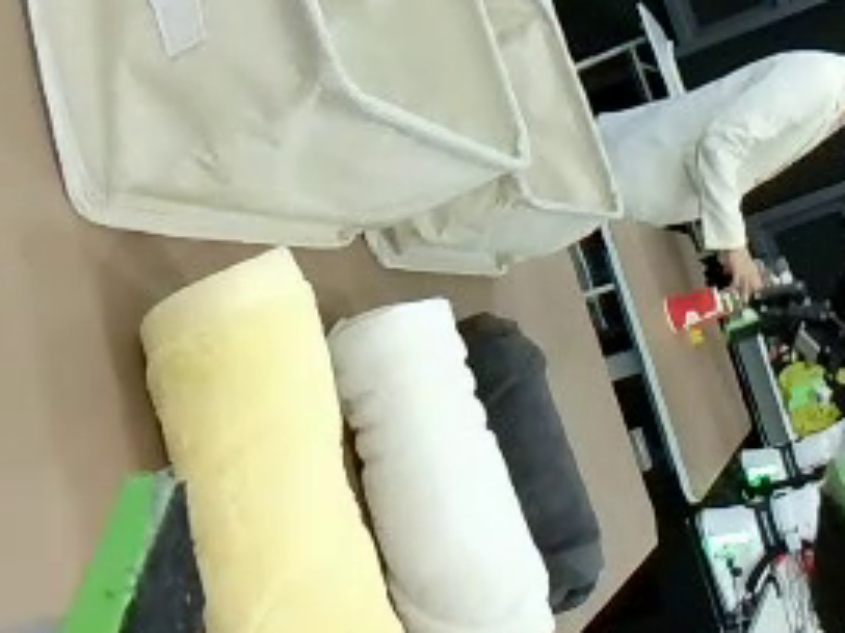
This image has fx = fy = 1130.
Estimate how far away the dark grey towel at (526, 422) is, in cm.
77.9
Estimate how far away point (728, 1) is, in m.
4.733
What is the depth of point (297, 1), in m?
0.441
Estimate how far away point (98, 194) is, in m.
0.475
